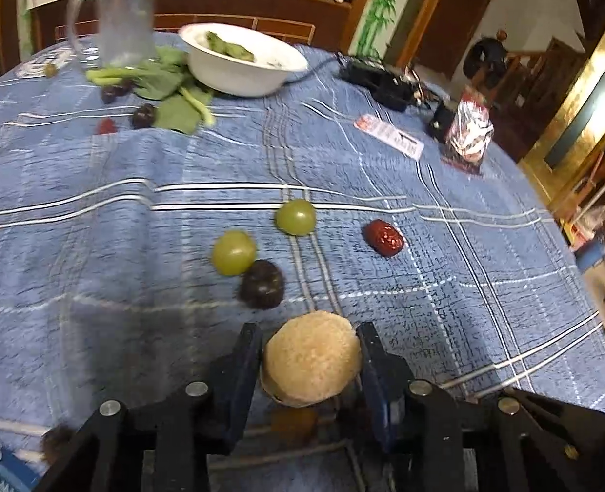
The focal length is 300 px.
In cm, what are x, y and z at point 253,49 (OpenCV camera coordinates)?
(-6.3, -25.0, 31.7)

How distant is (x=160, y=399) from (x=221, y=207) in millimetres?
125

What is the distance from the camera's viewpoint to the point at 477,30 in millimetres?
3163

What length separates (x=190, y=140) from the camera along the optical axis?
0.216 meters

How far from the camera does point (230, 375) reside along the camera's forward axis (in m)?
0.084

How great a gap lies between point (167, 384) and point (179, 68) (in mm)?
341

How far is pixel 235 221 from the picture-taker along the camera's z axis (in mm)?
191

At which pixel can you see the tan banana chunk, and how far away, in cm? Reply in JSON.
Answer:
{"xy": [312, 358], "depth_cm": 10.4}

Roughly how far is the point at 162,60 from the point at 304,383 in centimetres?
39.4

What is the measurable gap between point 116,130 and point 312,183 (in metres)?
0.185

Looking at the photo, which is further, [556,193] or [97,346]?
[556,193]

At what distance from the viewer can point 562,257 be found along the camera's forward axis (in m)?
0.262

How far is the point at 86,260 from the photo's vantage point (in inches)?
5.45

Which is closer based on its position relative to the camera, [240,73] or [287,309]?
[287,309]

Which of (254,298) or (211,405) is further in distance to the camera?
(254,298)

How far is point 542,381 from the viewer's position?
0.169 meters

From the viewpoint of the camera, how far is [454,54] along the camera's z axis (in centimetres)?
351.5

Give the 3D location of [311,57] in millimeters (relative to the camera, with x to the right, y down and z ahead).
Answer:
(13, -320, 437)
